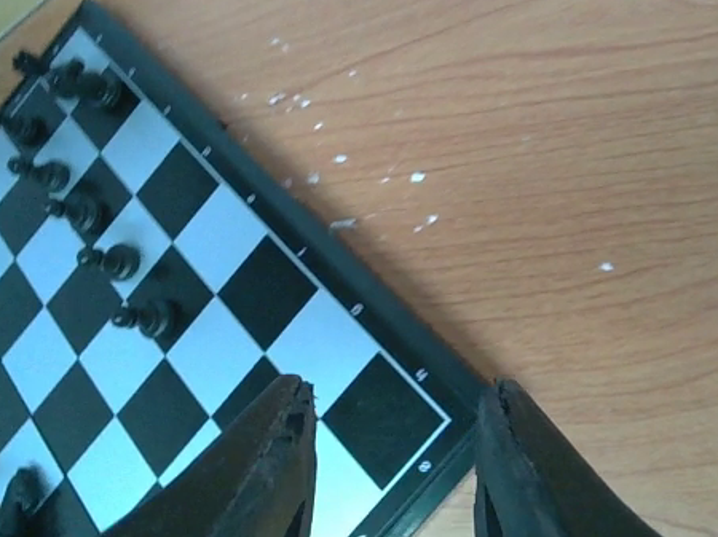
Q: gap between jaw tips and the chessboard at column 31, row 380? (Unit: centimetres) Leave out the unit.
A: 23.2
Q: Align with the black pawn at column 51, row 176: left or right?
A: left
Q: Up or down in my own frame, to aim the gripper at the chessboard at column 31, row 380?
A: down
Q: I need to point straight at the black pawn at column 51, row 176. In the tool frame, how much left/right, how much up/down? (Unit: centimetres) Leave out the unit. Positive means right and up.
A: [-15.5, -4.7]
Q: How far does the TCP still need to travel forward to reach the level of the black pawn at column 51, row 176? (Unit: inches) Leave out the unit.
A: 6.9
